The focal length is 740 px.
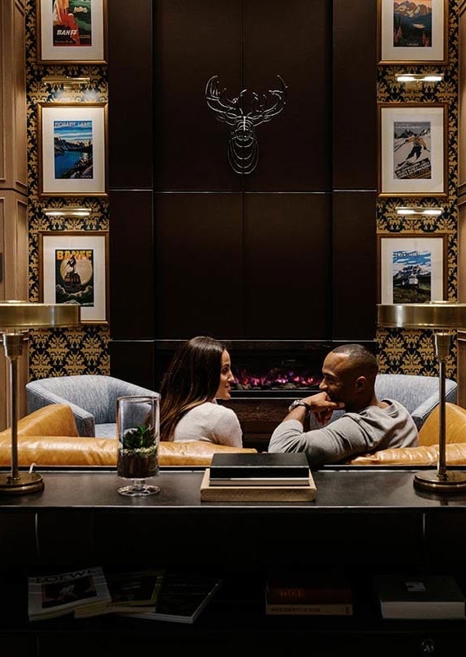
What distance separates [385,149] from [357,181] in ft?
1.71

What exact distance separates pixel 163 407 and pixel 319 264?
11.4 feet

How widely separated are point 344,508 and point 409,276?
4817 millimetres

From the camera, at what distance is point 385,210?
20.9 ft

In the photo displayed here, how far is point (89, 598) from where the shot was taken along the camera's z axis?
192 cm

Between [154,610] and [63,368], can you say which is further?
[63,368]

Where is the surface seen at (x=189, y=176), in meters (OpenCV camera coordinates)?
(-0.36, -1.25, 6.13)

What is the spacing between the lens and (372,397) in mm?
2602

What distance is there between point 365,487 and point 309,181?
14.7 ft

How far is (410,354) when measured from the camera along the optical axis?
6.42 m

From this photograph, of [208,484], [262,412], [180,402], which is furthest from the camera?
[262,412]

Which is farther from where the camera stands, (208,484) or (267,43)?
(267,43)

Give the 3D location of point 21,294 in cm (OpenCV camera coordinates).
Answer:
(-176, -28, 617)

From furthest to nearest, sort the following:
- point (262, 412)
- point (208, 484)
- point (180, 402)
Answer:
point (262, 412), point (180, 402), point (208, 484)

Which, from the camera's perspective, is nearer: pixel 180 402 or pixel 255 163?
pixel 180 402

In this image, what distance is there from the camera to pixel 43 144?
249 inches

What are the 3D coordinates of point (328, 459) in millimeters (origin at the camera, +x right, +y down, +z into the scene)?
(295, 403, 2285)

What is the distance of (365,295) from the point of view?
20.0ft

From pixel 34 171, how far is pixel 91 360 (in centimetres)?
170

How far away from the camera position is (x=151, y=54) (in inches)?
237

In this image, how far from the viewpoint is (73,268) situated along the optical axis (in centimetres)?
637

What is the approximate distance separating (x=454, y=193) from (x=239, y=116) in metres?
1.95

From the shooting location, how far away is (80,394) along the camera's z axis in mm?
5328
